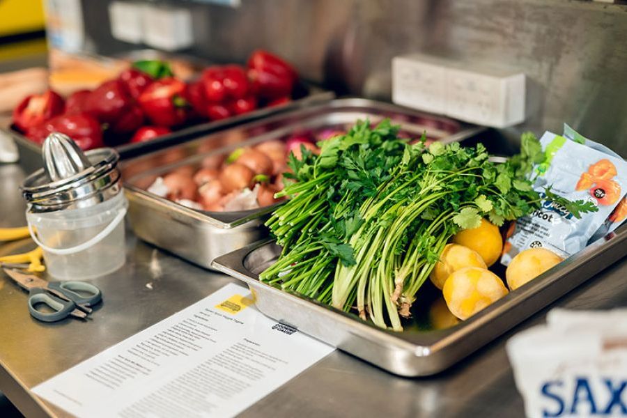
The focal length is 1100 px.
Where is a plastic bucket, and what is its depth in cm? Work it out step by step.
Position in the image: (81, 239)
Opposite edges: (40, 246), (123, 231)
Span in the image = sqrt((123 - 40)**2 + (246 - 231)**2) = 84 px
Physical span ~ 9.8 cm
Depth = focal length * physical span / span in the image = 1100 * 9.8 / 84 = 128.3 cm
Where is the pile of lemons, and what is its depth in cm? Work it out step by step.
Position in the image: (476, 274)
Opposite edges: (434, 283), (552, 252)
Span in the image = sqrt((552 - 434)**2 + (283 - 252)**2) = 122 px
Physical span ~ 12.9 cm
Depth = focal length * physical span / span in the image = 1100 * 12.9 / 122 = 116.3 cm
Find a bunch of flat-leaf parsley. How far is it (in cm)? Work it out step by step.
Position in the image: (387, 216)
Opposite edges: (260, 276), (542, 153)
Span in the image = sqrt((542 - 260)**2 + (276 - 153)**2) = 308 px
Physical span ~ 32.8 cm
Depth = focal length * physical span / span in the image = 1100 * 32.8 / 308 = 117.1 cm
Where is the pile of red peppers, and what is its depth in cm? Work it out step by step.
Position in the image: (155, 102)
Opposite edges: (14, 125), (297, 77)
Span in the image = sqrt((297 - 14)**2 + (125 - 77)**2) = 287 px
Physical span ~ 42.2 cm
Depth = focal length * physical span / span in the image = 1100 * 42.2 / 287 = 161.7 cm
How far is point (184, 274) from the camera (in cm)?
127.9
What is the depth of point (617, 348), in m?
0.890
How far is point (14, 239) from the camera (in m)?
1.385
